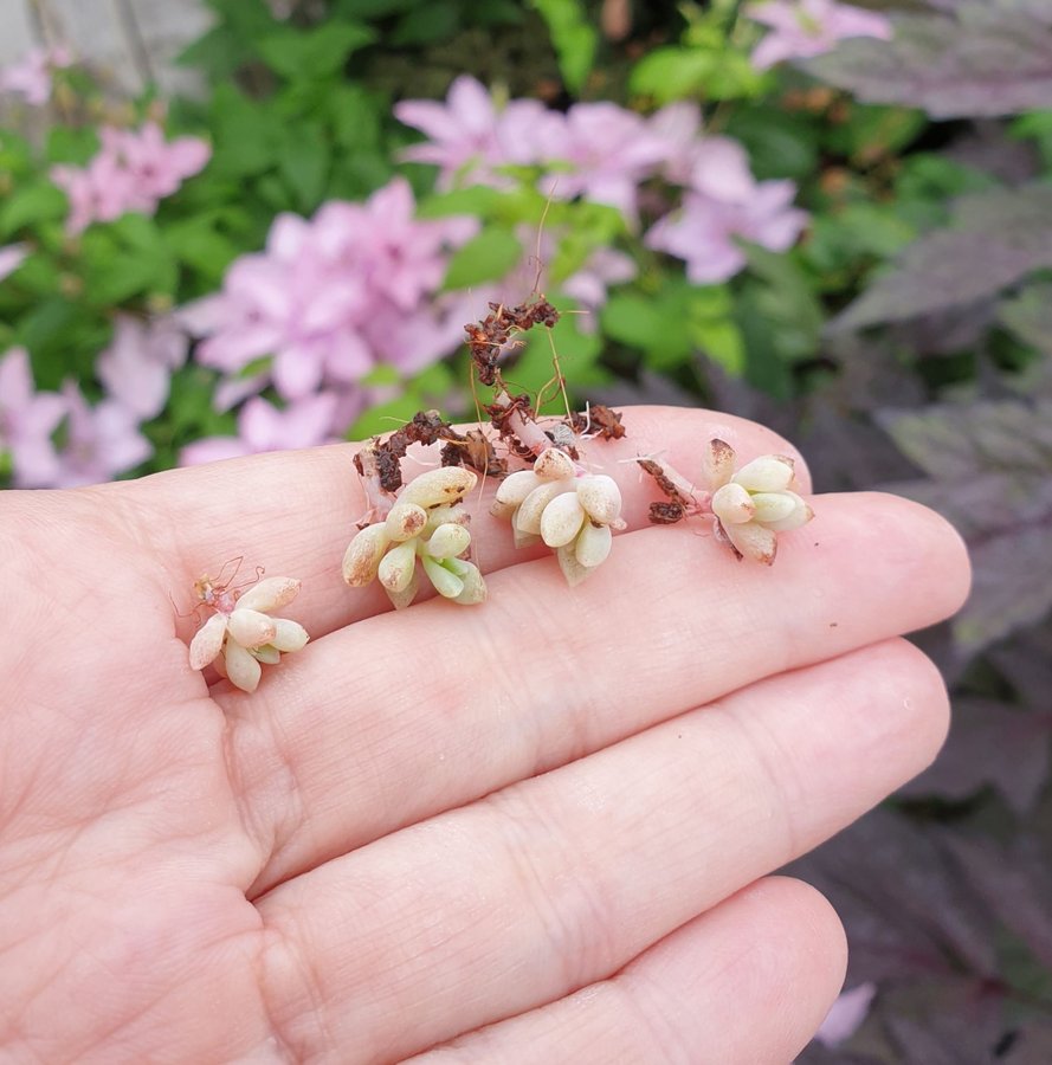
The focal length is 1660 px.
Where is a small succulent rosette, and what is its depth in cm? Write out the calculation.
Position in the image: (420, 542)
Edge pixels: (362, 587), (477, 477)
Apparent size = √((477 - 362)² + (587 - 477)²) = 159 px
Real size ≈ 1.6 cm
Depth = focal length × real size / apparent size = 1660 × 1.6 / 159 = 16.7 cm
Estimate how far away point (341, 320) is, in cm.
21.9
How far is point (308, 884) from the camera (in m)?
0.162
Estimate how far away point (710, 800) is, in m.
0.167
